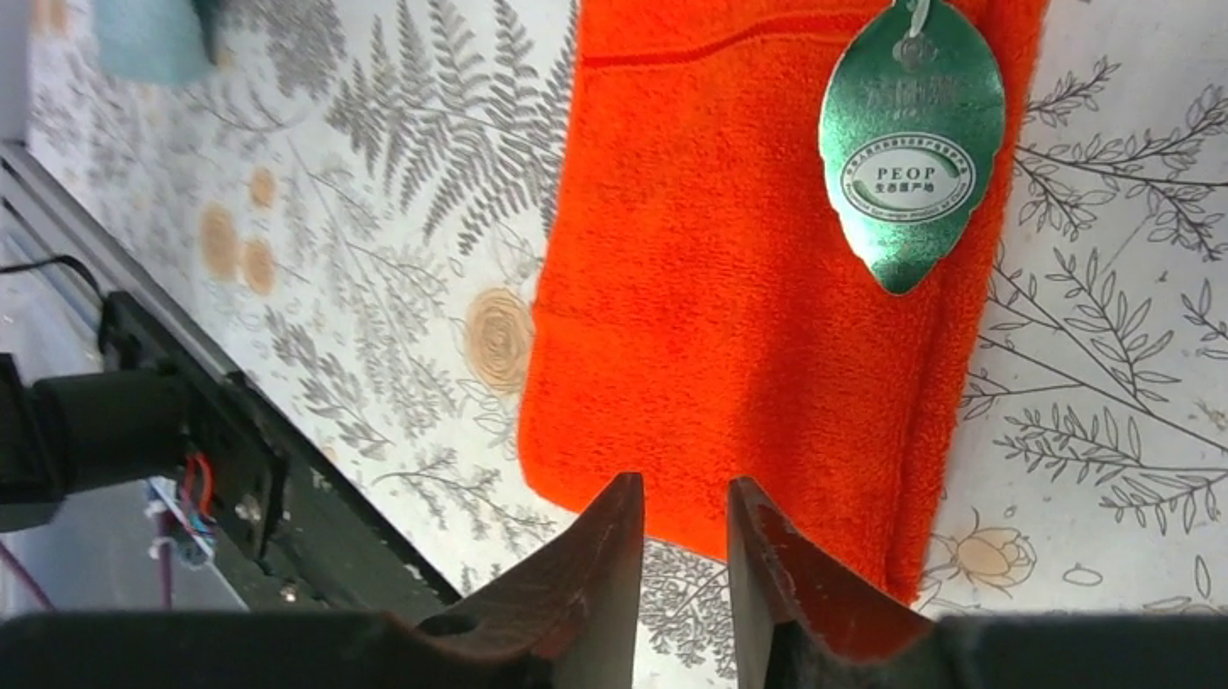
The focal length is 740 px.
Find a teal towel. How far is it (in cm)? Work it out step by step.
Position in the image: (149, 19)
Endpoints: (97, 36), (210, 36)
Size in pixels = 210 - 97 = 113 px
Real size ~ 5.4 cm
Depth = focal length * real size / size in pixels = 740 * 5.4 / 113 = 35.4 cm
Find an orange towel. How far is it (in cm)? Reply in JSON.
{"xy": [732, 359], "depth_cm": 19.9}
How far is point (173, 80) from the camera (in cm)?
35.1
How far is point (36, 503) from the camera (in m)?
0.34
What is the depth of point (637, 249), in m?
0.21
